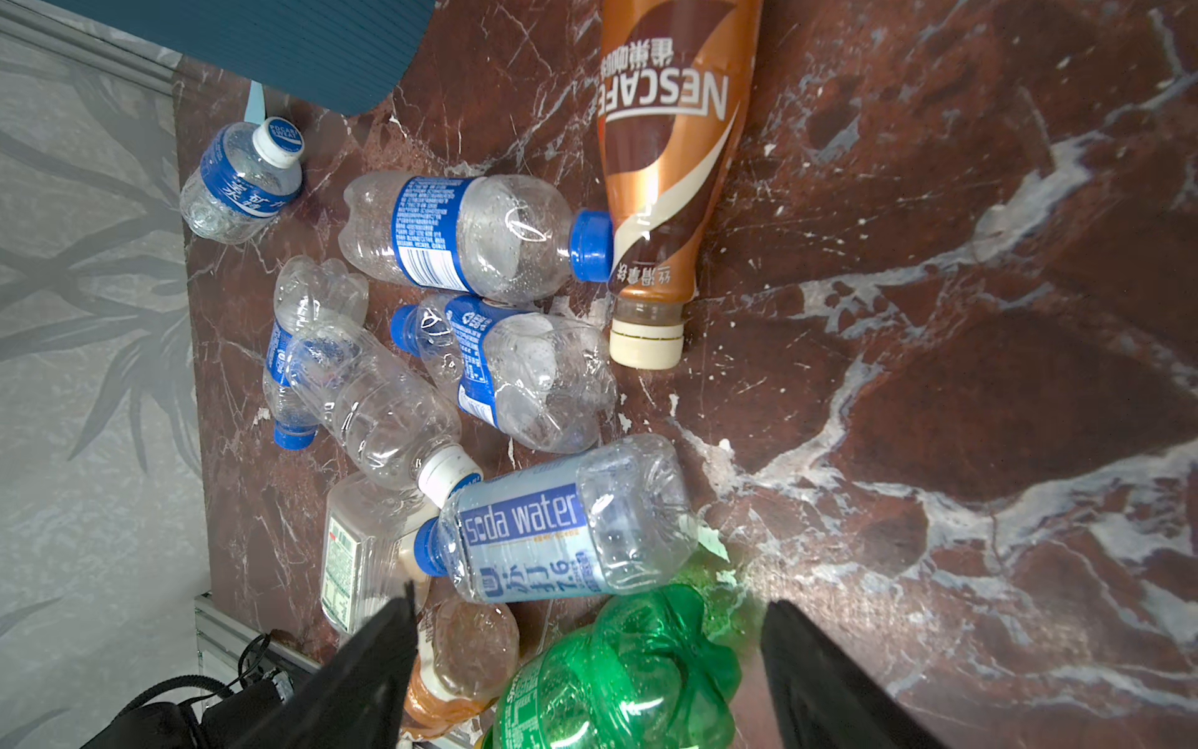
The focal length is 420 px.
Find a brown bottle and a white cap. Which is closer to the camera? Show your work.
Brown bottle: at (680, 48), depth ~ 13.8 cm
White cap: at (646, 347), depth ~ 17.6 cm
Comparison: 13.8 < 17.6
Answer: brown bottle
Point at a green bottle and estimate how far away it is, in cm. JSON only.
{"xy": [634, 682], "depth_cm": 15.6}
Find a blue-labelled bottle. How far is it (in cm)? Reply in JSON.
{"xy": [576, 526], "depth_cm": 16.5}
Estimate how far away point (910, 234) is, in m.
0.151
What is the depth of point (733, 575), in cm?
18.9
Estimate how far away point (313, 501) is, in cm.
40.7
